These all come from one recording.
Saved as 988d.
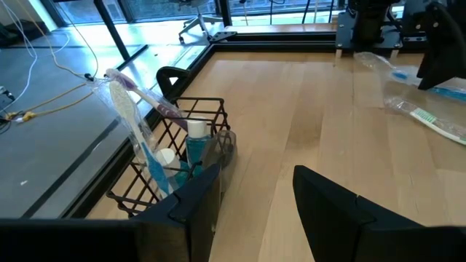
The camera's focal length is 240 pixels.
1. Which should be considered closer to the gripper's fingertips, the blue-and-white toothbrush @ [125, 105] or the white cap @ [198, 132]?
blue-and-white toothbrush
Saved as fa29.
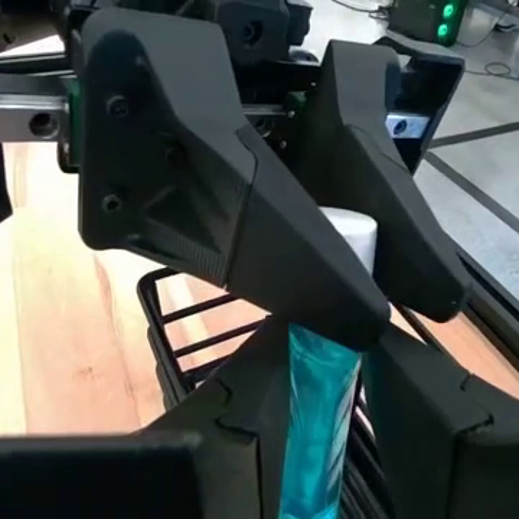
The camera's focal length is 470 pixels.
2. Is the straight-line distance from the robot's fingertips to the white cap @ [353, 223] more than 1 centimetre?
yes
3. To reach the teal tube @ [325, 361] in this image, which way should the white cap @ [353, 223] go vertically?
down
